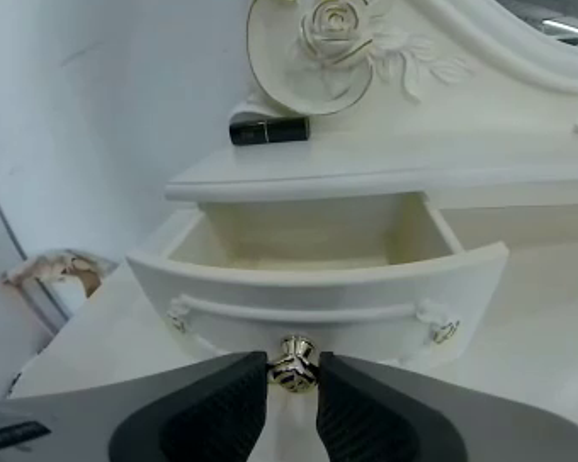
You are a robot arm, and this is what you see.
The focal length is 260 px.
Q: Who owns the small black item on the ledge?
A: The photo can't tell me who owns it.
Q: For this image, is point column 361, row 320 less than 200 millimeters away from the camera? True or false?
A: true
Q: Is it point column 388, row 342 or the small dark case at column 267, row 129 that's farther from the camera?
A: the small dark case at column 267, row 129
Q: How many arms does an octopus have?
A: An octopus has eight arms.
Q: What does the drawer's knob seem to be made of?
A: It seems to be made of shiny metal.
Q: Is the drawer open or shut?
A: Partly open
Q: need distance point column 189, row 129 to the small dark case at column 267, row 129
A: about 136 millimeters
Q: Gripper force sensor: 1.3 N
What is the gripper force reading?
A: The gripper force reading is 1.3 N.
